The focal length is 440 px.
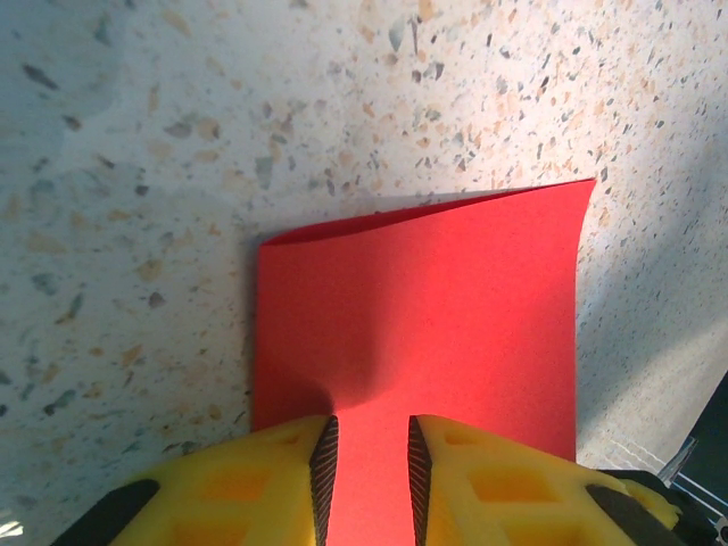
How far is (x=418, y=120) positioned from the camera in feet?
0.240

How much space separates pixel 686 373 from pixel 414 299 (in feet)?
1.166

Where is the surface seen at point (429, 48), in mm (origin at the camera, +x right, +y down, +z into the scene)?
(10, -35, 69)

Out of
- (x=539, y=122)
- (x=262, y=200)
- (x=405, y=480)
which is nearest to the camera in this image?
(x=262, y=200)

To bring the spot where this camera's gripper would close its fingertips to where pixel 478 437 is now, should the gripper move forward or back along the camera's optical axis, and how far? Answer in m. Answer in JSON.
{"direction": "back", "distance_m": 0.017}

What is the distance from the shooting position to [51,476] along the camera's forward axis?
0.060 meters

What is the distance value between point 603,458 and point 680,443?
13.34 inches

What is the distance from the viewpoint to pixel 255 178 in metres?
0.060

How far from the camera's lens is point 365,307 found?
8.2cm

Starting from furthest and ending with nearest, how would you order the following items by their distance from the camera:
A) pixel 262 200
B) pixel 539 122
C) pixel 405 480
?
pixel 405 480 → pixel 539 122 → pixel 262 200

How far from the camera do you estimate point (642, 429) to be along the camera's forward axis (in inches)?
12.82

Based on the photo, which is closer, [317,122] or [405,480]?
[317,122]

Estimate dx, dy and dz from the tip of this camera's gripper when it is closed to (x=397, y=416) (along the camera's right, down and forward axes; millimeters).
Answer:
(7, -1, 10)

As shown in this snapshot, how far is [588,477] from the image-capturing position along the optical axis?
6.4 cm

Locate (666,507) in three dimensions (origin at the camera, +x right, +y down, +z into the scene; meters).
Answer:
(0.115, 0.090, 0.167)

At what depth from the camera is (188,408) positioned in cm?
6.9

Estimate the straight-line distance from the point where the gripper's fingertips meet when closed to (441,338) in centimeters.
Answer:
2.7

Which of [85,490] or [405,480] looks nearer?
[85,490]

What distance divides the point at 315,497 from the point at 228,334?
3.0cm

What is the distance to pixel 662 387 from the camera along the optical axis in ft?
0.998

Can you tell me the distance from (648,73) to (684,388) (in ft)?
1.152

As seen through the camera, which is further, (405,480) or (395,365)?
(405,480)

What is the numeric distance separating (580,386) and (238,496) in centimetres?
16.8

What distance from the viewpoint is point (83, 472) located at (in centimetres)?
6.3

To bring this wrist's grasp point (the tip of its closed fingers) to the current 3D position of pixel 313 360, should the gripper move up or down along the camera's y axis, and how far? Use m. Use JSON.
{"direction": "up", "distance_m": 0.018}

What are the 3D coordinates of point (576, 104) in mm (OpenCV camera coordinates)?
(48, -38, 99)
